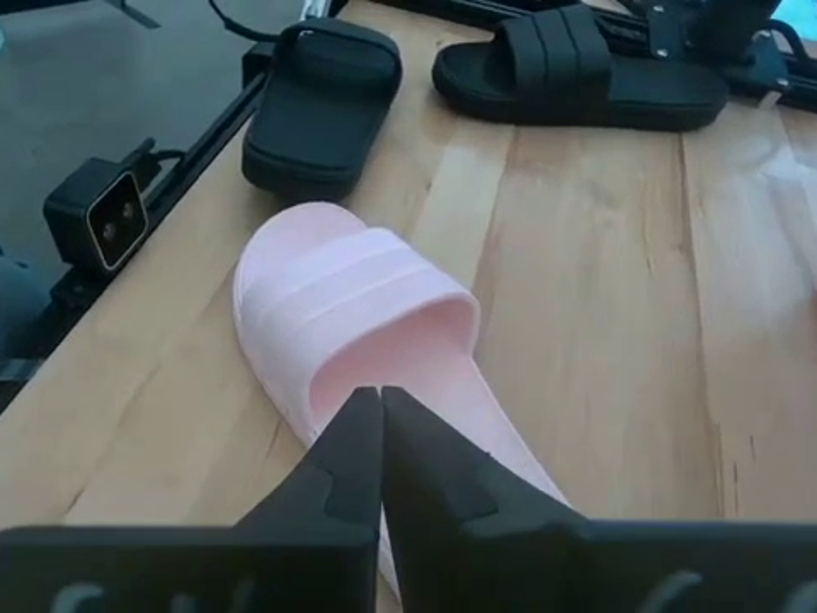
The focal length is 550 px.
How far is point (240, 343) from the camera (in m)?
0.282
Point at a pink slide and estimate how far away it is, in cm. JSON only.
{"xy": [356, 317], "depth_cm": 23.7}
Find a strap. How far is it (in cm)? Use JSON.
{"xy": [552, 41], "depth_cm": 42.8}
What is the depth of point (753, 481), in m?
0.267
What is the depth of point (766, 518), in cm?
25.6
